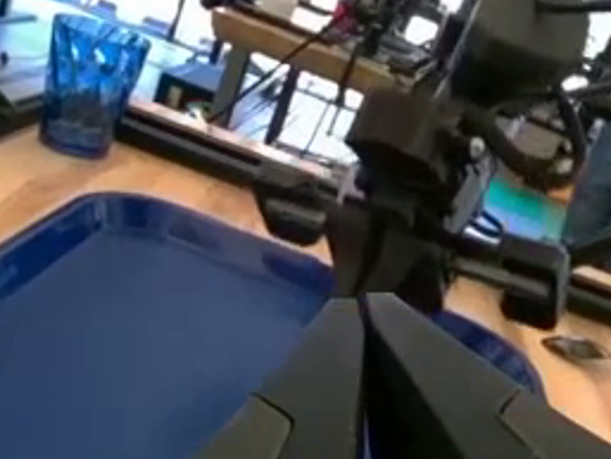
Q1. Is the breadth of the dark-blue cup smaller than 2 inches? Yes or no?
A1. No.

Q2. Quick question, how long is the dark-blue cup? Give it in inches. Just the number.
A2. 4.8

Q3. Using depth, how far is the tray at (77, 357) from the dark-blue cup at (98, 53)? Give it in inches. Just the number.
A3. 13.5

